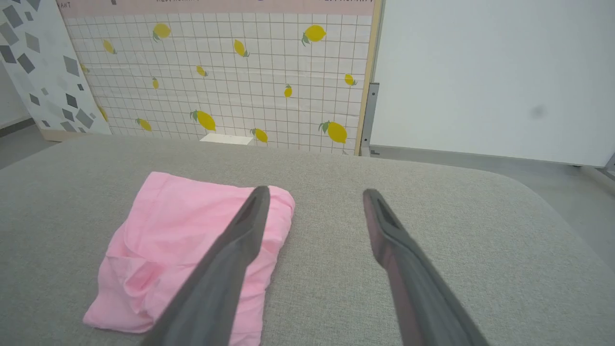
Ranking the point at (x=108, y=198) and the point at (x=122, y=127) by distance from the camera, which comes out farther?
A: the point at (x=108, y=198) B: the point at (x=122, y=127)
-> B
Is the point at (x=383, y=149) less than 800 mm away from where the picture was taken?
A: Yes B: No
-> B
Give an estimate of the distance between the point at (x=383, y=149) and the point at (x=122, y=127).
A: 2680 mm B: 10752 mm C: 5368 mm D: 1338 mm
-> D
